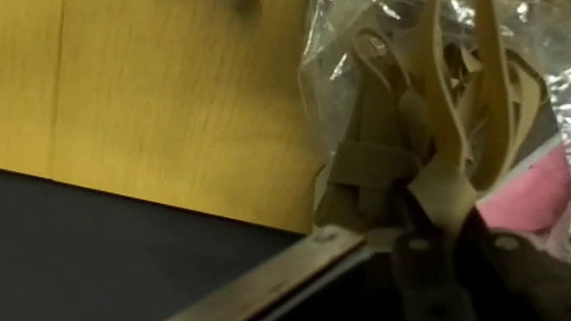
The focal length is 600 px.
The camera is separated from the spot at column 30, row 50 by 42.7 centimetres.
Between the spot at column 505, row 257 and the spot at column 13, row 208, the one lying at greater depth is the spot at column 13, row 208.
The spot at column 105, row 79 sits 43.9 centimetres from the camera.
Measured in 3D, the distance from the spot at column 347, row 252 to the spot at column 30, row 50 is 37.1 centimetres.
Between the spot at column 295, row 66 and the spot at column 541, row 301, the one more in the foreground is the spot at column 541, row 301.
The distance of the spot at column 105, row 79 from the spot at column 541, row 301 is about 39.0 centimetres.
